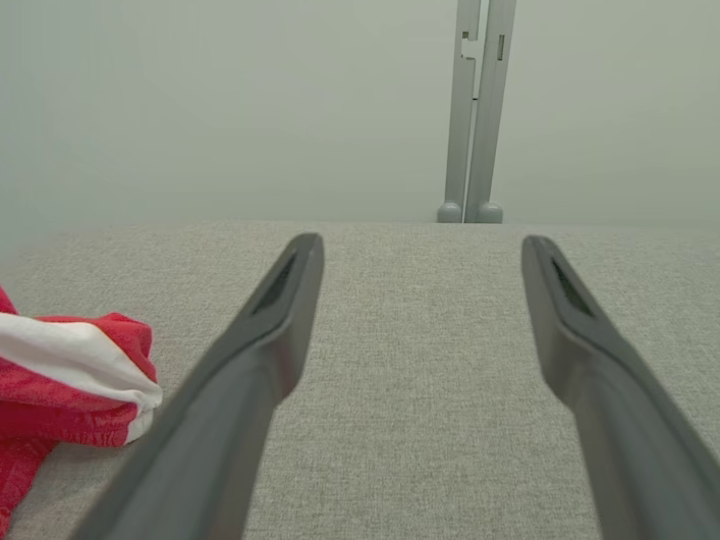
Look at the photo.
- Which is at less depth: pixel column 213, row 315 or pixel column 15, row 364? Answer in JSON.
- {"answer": "pixel column 15, row 364"}
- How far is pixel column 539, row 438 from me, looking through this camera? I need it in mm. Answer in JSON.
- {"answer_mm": 254}
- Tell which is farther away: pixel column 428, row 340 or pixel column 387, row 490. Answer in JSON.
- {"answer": "pixel column 428, row 340"}
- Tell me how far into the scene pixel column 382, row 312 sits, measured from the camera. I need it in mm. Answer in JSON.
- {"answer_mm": 343}
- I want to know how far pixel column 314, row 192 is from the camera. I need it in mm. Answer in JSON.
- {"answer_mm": 794}
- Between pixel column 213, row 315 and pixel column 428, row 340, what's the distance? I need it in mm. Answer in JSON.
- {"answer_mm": 145}
